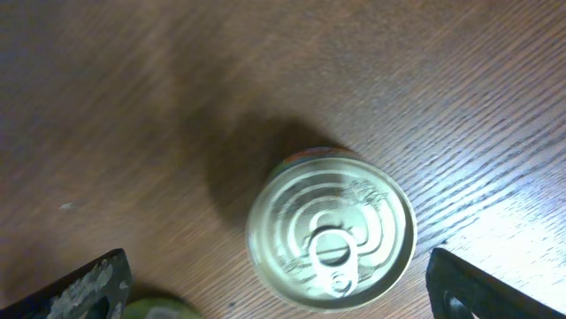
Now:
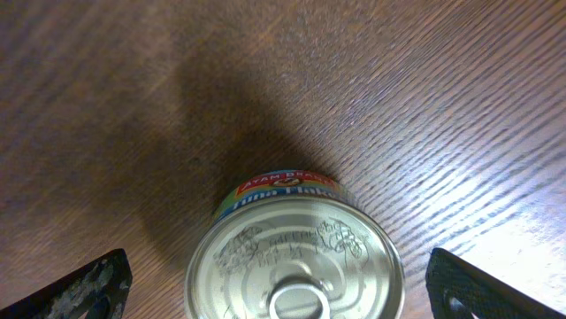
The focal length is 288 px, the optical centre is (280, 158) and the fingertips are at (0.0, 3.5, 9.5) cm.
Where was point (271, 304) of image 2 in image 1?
[312, 245]
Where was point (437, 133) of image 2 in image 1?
[445, 121]
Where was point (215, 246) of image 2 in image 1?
[272, 197]
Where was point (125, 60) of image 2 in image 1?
[204, 60]
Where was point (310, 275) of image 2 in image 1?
[343, 223]
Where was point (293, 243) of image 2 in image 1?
[330, 197]
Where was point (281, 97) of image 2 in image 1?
[322, 90]
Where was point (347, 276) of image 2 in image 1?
[371, 225]
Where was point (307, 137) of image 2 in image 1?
[340, 122]
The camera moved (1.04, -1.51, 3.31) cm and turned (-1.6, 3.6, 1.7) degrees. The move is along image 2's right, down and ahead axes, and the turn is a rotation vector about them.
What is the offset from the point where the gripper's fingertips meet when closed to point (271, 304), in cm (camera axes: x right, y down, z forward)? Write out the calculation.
Match in image 1: (312, 245)
Lens distortion: small
Without the rotation = (312, 245) rotated by (1.6, -3.6, -1.7) degrees = (296, 235)
Parallax in y = 235 - 304 = -69 px
Pixels from centre = 235 - 158 = 77 px
Depth = (focal length * move down - pixels from centre * move ahead) / parallax = (288 * (-1.51) - 77 * 3.31) / (-69) = (-434.88 - 254.87) / (-69) = -689.75 / (-69) = 10.0 cm
Right of the camera = (x - centre x) * depth / focal length = (271 - 280) * 10.0 / 288 = -0.3 cm
Down from the camera = (y - centre y) * depth / focal length = (304 - 158) * 10.0 / 288 = 5.1 cm
Offset = (right, down, depth) - fingertips = (-0.3, 5.1, 10.0) - (0.0, 3.5, 9.5) = (-0.3, 1.6, 0.5) cm
Between the fingers? maybe
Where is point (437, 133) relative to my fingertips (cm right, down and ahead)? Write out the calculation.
Match in image 1: (445, 121)
Lens distortion: small
Without the rotation = (445, 121) rotated by (1.6, -3.6, -1.7) degrees = (421, 110)
Parallax in y = 110 - 133 = -23 px
Pixels from centre = 110 - 158 = -48 px
Depth = (focal length * move down - pixels from centre * move ahead) / parallax = (288 * (-1.51) - (-48) * 3.31) / (-23) = (-434.88 - (-158.88)) / (-23) = -276 / (-23) = 12.0 cm
Right of the camera = (x - centre x) * depth / focal length = (437 - 280) * 12.0 / 288 = 6.5 cm
Down from the camera = (y - centre y) * depth / focal length = (133 - 158) * 12.0 / 288 = -1.0 cm
Offset = (right, down, depth) - fingertips = (6.5, -1.0, 12.0) - (0.0, 3.5, 9.5) = (6.5, -4.5, 2.5) cm
Between the fingers? no
